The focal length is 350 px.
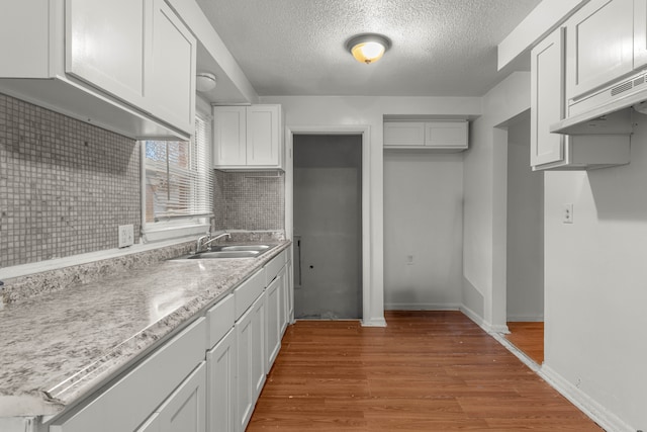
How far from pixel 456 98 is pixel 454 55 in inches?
41.2

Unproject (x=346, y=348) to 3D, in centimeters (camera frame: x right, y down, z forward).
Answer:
(20, 115, 305)

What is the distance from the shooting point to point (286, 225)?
3.65 meters

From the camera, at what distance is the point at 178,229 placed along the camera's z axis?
8.07 ft

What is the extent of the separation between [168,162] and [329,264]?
277cm

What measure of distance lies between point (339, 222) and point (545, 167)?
288 cm

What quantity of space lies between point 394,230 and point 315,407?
2.54m

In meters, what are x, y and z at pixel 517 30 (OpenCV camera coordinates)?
(1.29, -1.23, 2.33)

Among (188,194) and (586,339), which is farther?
(188,194)

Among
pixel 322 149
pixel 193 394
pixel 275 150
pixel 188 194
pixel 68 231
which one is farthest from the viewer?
pixel 322 149

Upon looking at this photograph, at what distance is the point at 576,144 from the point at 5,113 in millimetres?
2434

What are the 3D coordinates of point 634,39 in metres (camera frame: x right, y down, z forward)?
(1.27, -0.72, 1.44)

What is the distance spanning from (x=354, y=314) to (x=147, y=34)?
13.4 feet

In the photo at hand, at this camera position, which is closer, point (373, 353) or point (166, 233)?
point (166, 233)

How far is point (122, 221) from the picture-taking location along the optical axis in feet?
5.98

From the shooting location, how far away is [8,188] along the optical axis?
3.82 ft

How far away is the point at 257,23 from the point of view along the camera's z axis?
2.29 m

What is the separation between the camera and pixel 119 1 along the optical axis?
1225 millimetres

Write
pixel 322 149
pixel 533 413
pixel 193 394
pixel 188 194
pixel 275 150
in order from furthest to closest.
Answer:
pixel 322 149 → pixel 275 150 → pixel 188 194 → pixel 533 413 → pixel 193 394

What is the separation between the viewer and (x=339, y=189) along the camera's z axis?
15.3 feet

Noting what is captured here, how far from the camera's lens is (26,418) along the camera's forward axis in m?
0.56

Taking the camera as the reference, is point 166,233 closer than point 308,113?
Yes

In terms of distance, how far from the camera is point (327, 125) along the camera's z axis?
12.0 ft
